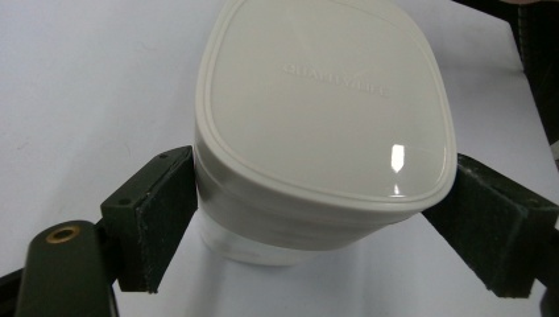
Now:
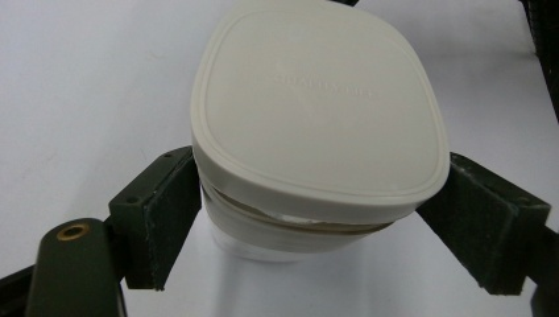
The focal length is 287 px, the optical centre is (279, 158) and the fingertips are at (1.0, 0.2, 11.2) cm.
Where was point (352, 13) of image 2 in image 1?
[364, 0]
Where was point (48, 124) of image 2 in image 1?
[21, 111]
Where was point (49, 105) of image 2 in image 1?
[24, 90]
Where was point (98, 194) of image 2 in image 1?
[74, 189]
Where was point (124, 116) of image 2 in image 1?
[109, 108]
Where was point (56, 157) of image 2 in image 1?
[28, 147]
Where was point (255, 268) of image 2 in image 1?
[242, 272]
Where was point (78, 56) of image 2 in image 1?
[62, 41]
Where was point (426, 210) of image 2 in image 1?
[431, 211]
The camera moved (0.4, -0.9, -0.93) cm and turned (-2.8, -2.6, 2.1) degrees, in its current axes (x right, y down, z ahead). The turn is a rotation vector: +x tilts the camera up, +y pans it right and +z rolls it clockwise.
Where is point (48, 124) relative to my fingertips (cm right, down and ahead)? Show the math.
Match in image 1: (21, 111)
Lens distortion: small
With the camera's turn undone = (21, 111) rotated by (2.8, 2.6, -2.1) degrees = (40, 108)
Disparity in y = 108 - 124 = -16 px
Pixels from centre = 108 - 158 = -50 px
Depth = (focal length * move down - pixels from centre * move ahead) / disparity = (287 * (-0.9) - (-50) * (-0.93)) / (-16) = (-258.3 - 46.5) / (-16) = -304.8 / (-16) = 19.1 cm
Right of the camera ≈ -15.6 cm
Down from the camera ≈ -2.3 cm
Offset = (right, down, depth) - fingertips = (-15.6, -2.3, 19.1) - (1.0, 0.2, 11.2) = (-16.6, -2.5, 7.9) cm
Between the fingers? no
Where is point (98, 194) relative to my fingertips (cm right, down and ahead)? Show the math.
Match in image 1: (74, 189)
Lens distortion: small
With the camera's turn undone = (74, 189) rotated by (2.8, 2.6, -2.1) degrees = (95, 181)
Disparity in y = 181 - 194 = -13 px
Pixels from centre = 181 - 158 = 23 px
Depth = (focal length * move down - pixels from centre * move ahead) / disparity = (287 * (-0.9) - 23 * (-0.93)) / (-13) = (-258.3 - (-21.39)) / (-13) = -236.91 / (-13) = 18.2 cm
Right of the camera = (x - centre x) * depth / focal length = (98 - 279) * 18.2 / 287 = -11.5 cm
Down from the camera = (y - centre y) * depth / focal length = (194 - 158) * 18.2 / 287 = 2.3 cm
Offset = (right, down, depth) - fingertips = (-11.5, 2.3, 18.2) - (1.0, 0.2, 11.2) = (-12.5, 2.1, 7.0) cm
Between the fingers? no
